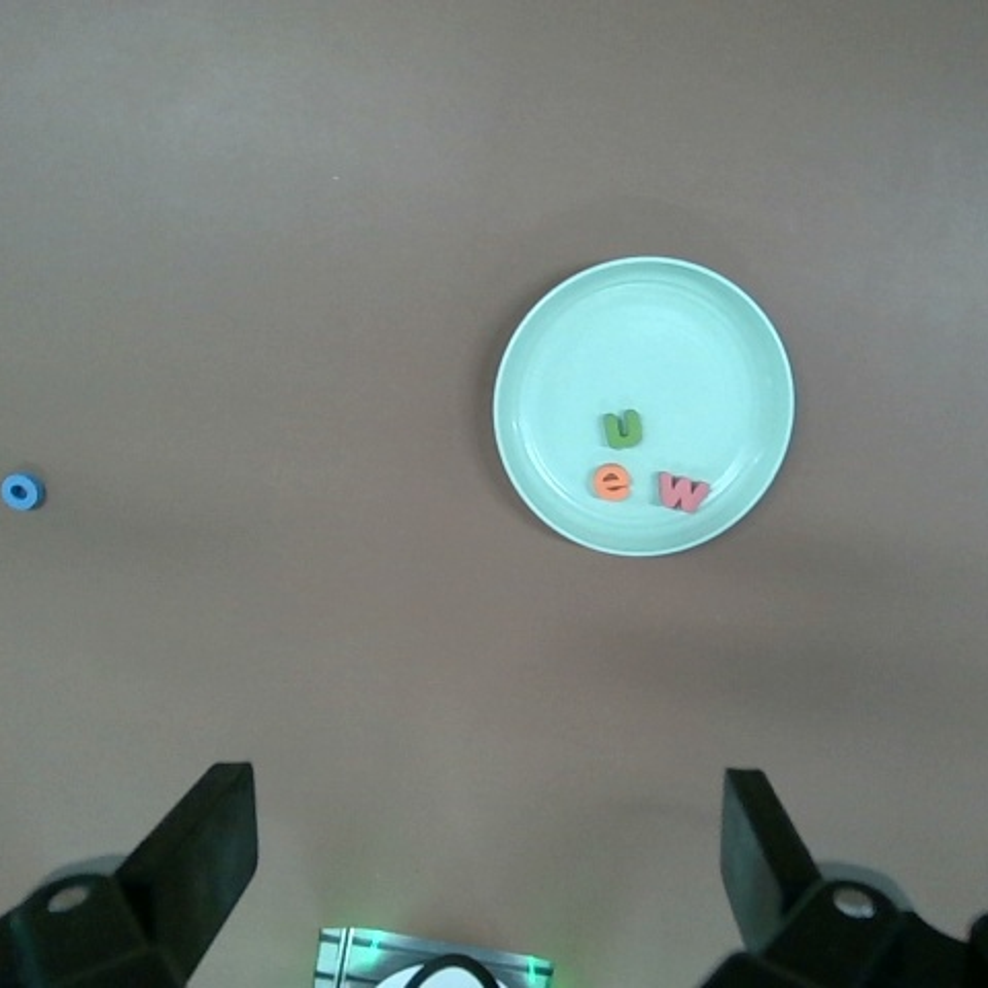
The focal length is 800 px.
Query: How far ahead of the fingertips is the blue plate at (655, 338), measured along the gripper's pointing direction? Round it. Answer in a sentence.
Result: The along-axis distance from the fingertips to the blue plate at (655, 338) works out to 38 centimetres.
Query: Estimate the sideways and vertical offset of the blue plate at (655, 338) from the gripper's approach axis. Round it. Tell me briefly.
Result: Move 9 centimetres to the right and 12 centimetres up.
